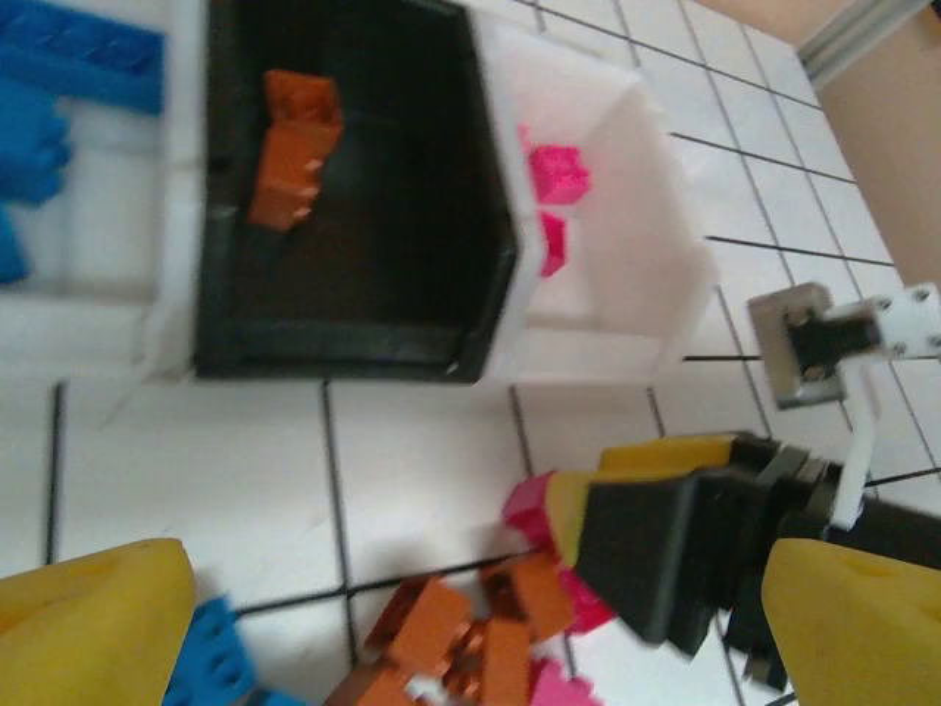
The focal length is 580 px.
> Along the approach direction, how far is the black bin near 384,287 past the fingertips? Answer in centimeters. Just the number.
20.9
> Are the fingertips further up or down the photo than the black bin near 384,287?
Down
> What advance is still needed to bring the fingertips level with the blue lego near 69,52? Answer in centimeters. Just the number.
20.2
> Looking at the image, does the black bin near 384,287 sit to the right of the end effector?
No
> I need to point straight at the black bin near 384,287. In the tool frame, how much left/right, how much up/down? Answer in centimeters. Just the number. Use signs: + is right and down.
(-4.5, 2.7)
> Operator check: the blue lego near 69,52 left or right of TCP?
left
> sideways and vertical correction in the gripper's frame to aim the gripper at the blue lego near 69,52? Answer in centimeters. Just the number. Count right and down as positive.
(-16.9, -7.9)
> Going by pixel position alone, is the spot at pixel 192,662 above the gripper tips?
No
